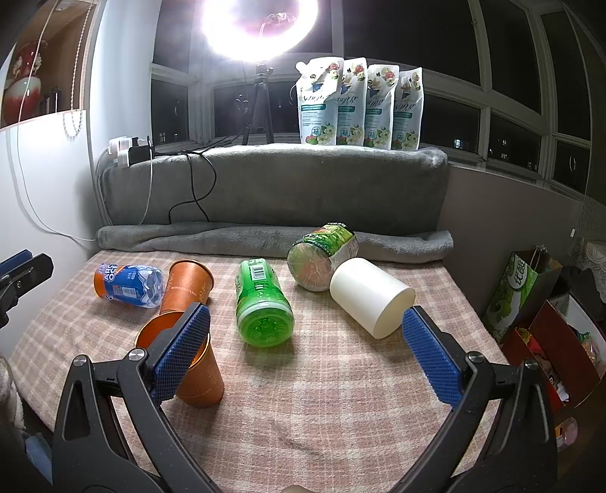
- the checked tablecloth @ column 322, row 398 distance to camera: 19.3 centimeters
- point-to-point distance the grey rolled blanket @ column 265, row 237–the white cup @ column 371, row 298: 24.4 centimeters
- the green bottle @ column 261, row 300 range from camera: 24.0 centimeters
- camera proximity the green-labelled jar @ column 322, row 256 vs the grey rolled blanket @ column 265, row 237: The green-labelled jar
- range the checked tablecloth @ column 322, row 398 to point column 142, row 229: 49.8 centimeters
